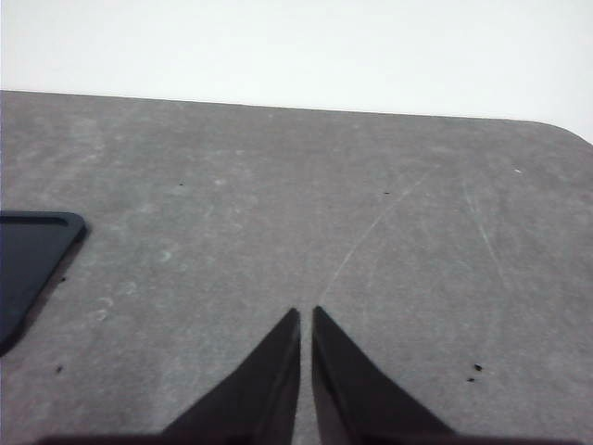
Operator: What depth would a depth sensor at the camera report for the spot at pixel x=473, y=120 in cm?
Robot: 74.2
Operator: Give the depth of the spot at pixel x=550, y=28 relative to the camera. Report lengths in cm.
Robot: 66.0
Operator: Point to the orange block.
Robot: Not in this picture.
